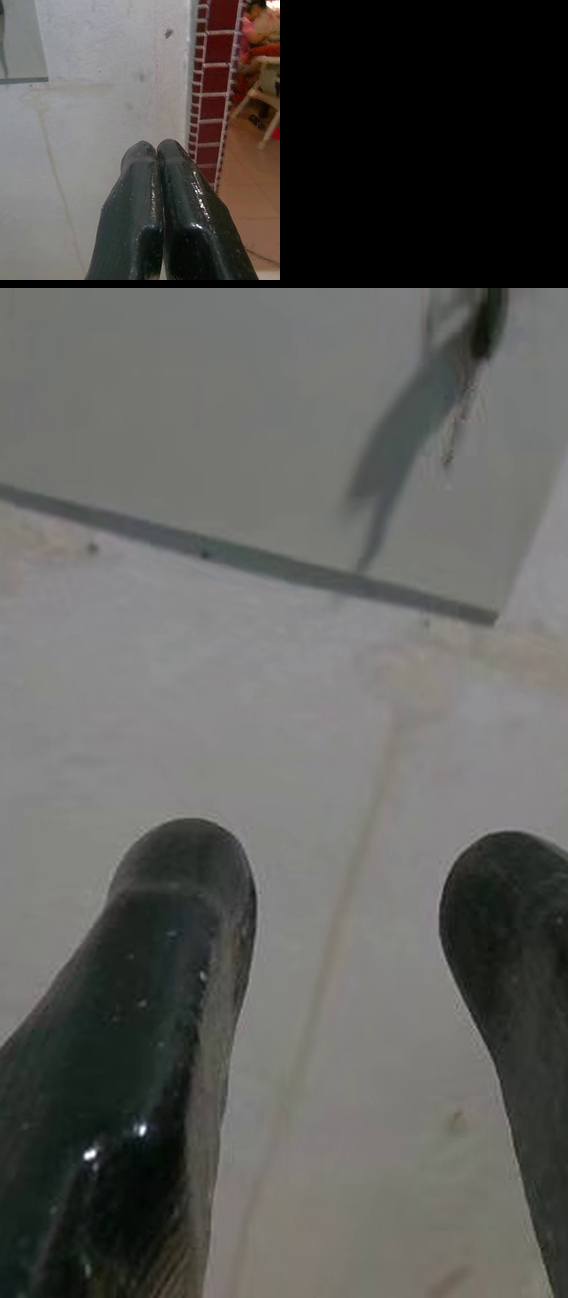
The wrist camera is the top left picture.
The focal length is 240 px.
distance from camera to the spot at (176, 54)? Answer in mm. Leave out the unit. 414
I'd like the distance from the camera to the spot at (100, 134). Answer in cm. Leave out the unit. 47.9
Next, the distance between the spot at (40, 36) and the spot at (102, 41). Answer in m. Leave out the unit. 0.106
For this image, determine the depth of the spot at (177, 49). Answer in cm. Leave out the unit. 41.1
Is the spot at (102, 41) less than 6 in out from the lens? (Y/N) N.
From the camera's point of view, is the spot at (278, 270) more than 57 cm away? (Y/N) Y.
